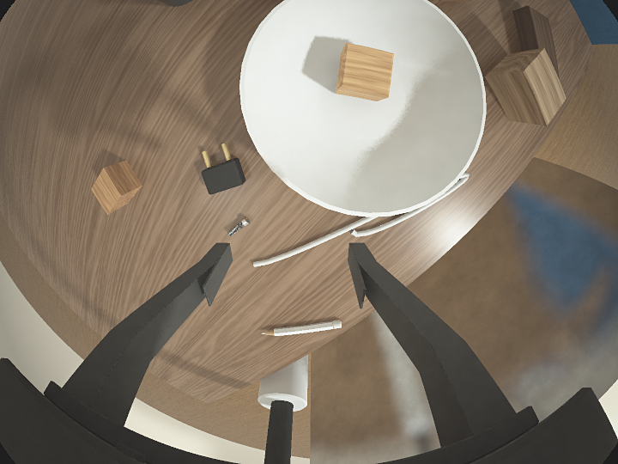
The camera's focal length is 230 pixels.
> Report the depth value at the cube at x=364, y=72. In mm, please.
120 mm
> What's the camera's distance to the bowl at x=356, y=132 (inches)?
6.6 in
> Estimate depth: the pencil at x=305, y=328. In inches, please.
10.1 in
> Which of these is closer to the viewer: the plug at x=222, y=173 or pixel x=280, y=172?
pixel x=280, y=172
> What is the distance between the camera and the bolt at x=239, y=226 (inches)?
8.0 in
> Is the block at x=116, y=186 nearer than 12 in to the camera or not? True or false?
true
